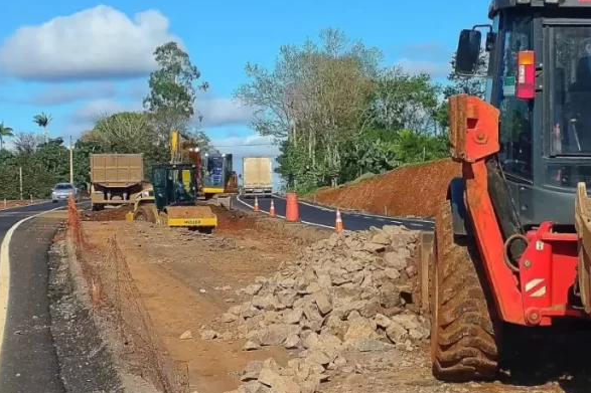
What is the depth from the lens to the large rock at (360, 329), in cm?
942.2
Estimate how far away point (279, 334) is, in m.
10.01
